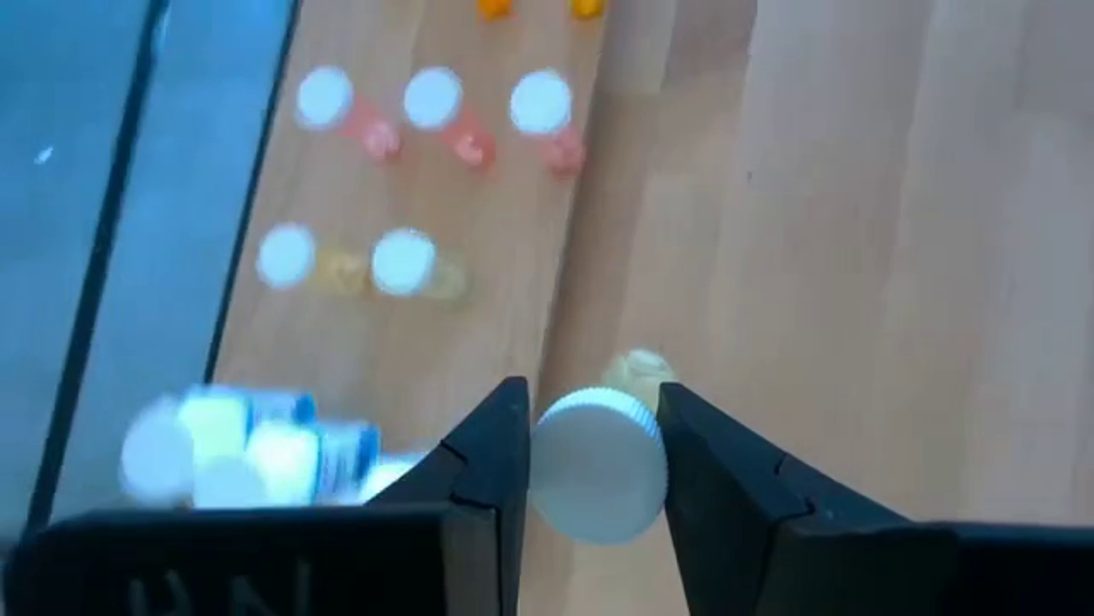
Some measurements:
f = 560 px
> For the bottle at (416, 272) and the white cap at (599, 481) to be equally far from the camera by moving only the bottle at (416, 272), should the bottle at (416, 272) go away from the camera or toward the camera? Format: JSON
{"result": "toward the camera"}
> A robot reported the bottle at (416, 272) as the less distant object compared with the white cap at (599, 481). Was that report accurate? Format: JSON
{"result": "no"}
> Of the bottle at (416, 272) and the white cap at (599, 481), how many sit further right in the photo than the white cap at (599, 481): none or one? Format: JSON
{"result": "none"}
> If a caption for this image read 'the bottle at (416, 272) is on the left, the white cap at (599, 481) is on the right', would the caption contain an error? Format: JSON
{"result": "no"}
